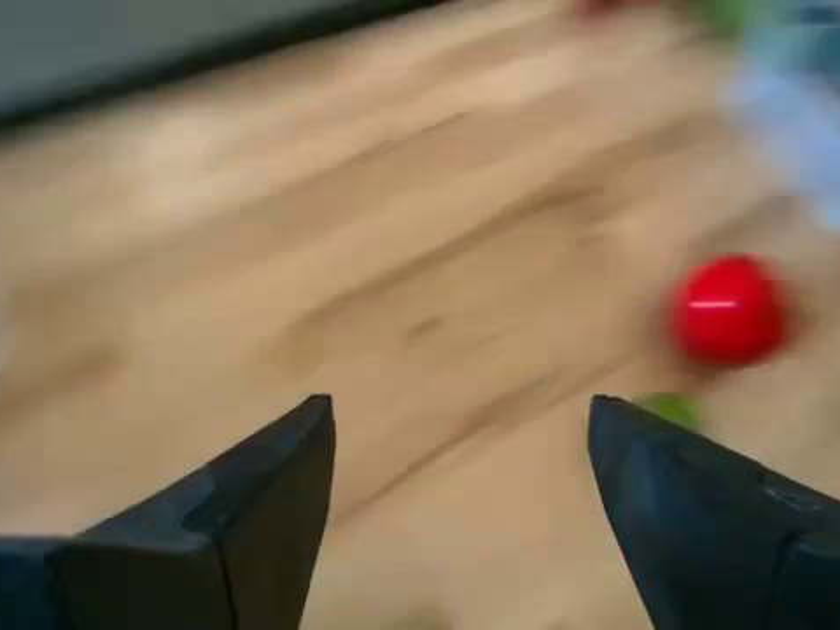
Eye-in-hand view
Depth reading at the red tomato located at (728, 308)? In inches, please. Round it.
13in, roughly.
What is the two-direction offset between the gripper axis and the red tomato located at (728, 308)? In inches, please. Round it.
Move the gripper 7in to the right and 2in down.
